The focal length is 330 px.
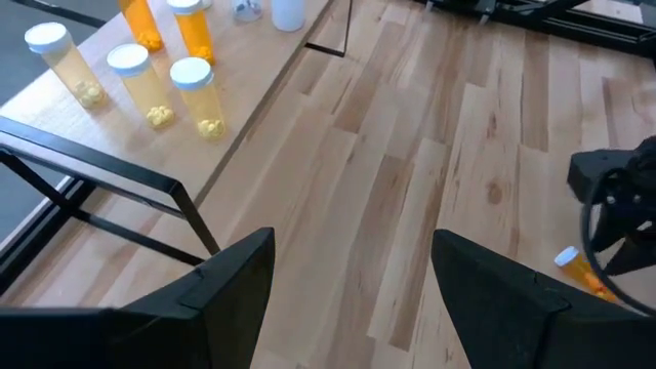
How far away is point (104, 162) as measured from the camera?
0.690 feet

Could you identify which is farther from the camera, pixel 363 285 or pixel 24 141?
pixel 363 285

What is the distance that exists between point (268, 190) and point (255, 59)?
0.158 metres

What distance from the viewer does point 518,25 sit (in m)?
0.632

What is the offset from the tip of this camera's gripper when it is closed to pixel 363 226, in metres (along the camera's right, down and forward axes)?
(0.029, 0.027, 0.286)

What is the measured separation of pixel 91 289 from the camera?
0.340 meters

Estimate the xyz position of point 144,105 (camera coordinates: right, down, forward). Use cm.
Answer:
(-14.5, -6.4, 25.7)

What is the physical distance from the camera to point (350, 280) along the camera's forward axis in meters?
0.361

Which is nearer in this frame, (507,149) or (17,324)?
(17,324)

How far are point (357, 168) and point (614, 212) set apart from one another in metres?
0.268

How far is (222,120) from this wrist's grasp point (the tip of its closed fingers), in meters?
0.196

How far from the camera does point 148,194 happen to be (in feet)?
0.726

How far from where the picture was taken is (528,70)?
1.862ft

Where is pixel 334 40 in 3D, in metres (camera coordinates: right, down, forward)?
(0.008, -0.257, 0.580)

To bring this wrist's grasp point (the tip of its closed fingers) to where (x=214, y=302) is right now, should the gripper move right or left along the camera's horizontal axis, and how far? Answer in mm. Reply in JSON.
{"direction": "left", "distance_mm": 31}

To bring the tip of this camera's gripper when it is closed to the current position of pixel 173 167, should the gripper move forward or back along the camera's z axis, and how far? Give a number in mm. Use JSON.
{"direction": "forward", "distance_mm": 141}

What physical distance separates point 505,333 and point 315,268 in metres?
0.304

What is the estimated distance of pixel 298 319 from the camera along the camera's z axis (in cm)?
33.7

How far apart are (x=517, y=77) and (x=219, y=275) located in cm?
62.6

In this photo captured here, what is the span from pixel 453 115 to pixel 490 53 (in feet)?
0.597

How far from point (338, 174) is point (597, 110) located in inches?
17.25

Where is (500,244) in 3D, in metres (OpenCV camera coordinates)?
(0.203, 0.068, 0.392)

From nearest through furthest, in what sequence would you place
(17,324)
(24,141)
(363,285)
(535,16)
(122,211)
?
(17,324) < (24,141) < (363,285) < (122,211) < (535,16)

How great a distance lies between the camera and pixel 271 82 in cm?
30.5

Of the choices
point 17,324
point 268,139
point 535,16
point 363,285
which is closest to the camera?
point 17,324

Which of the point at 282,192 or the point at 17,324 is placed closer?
the point at 17,324

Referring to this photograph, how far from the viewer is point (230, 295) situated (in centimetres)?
6.7
